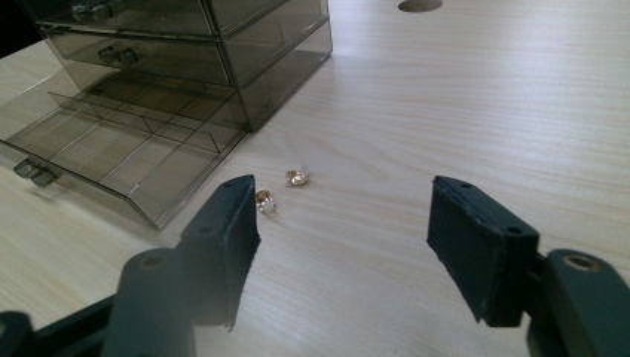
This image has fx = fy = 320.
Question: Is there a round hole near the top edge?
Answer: Yes, there is a round hole in the surface near the top edge.

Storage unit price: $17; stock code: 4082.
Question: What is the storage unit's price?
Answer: The storage unit's price is $17.

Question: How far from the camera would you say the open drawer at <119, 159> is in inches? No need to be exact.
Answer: 10 inches.

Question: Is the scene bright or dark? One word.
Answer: Bright

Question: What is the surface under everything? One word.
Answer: Table

